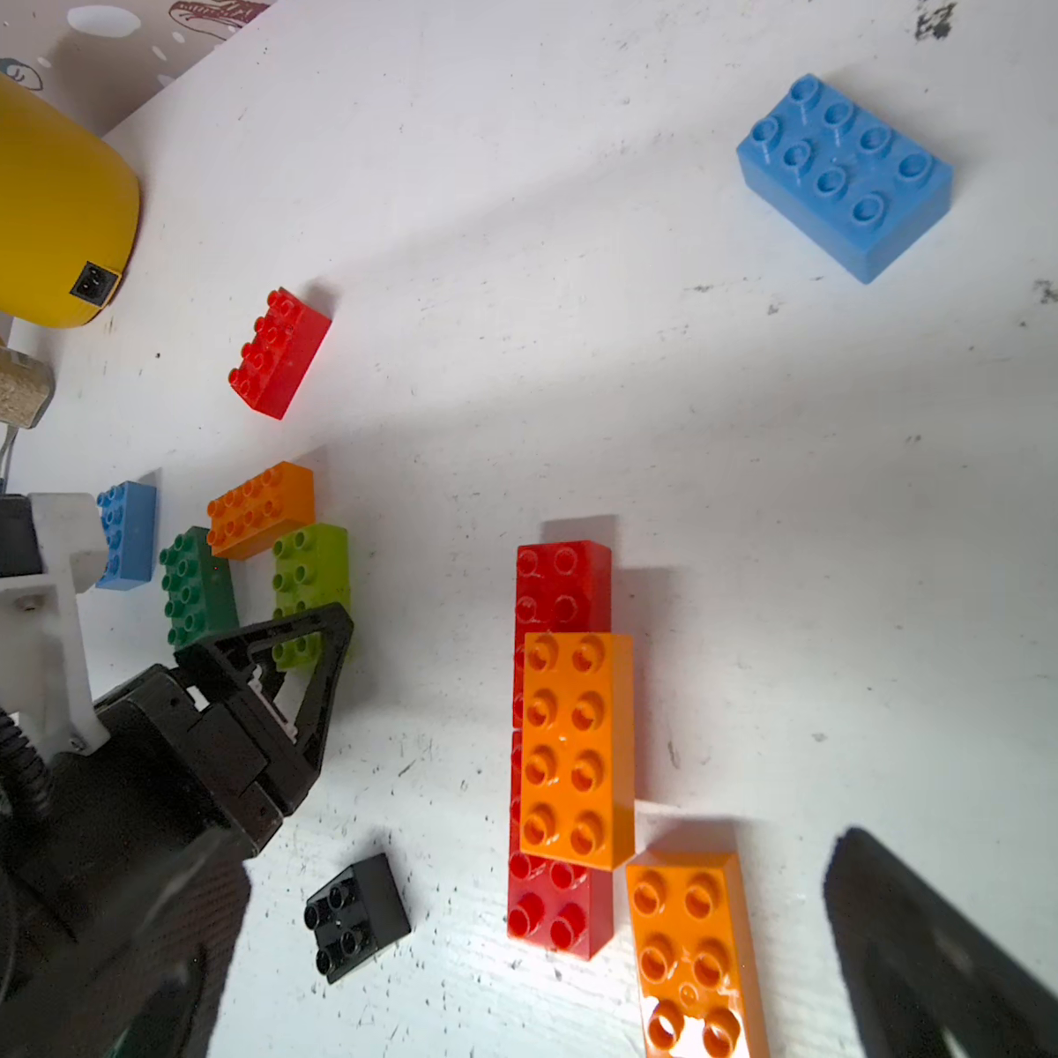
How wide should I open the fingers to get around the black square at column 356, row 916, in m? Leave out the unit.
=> 0.038
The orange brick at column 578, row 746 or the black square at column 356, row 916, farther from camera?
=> black square
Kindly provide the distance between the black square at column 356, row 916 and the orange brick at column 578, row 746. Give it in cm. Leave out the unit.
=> 13.1
